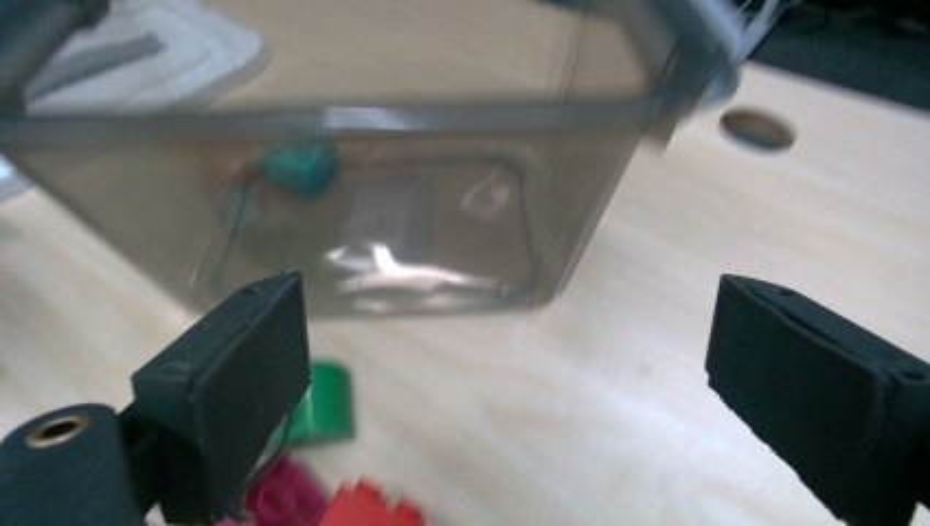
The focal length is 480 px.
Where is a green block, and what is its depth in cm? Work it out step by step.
Pixel: (325, 402)
Edges: (322, 360), (322, 443)
Apparent size = 443 - 360 = 83 px
Real size: about 3.4 cm
Distance = focal length * real size / apparent size = 480 * 3.4 / 83 = 19.7 cm
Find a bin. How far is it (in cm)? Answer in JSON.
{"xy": [382, 207], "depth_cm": 16.3}
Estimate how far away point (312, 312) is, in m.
0.229
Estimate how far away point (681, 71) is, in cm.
13.7
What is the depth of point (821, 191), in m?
0.295
